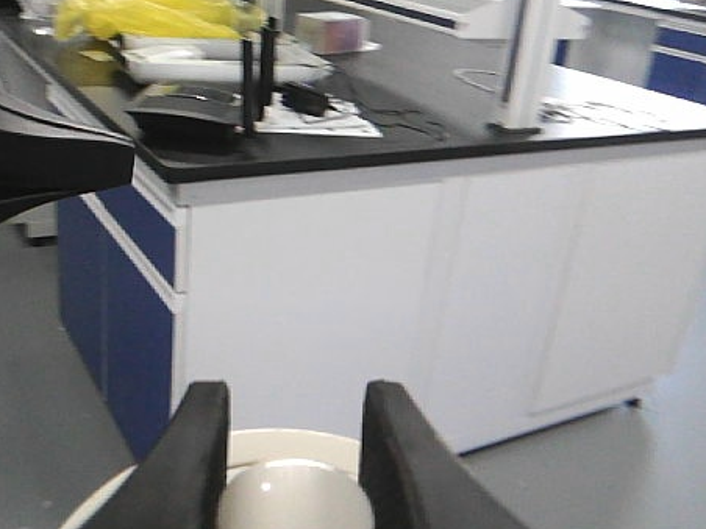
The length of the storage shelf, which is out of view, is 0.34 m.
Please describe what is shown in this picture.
The picture shows dark gripper fingers beside a pale rounded object in the foreground, with a white and blue cabinet unit behind them whose dark countertop holds assorted items and cables.

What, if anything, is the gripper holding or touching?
A pale, rounded object

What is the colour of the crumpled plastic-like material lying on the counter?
The crumpled material is yellow.

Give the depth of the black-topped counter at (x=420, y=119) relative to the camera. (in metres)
About 1.51 m.

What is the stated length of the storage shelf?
0.34 m

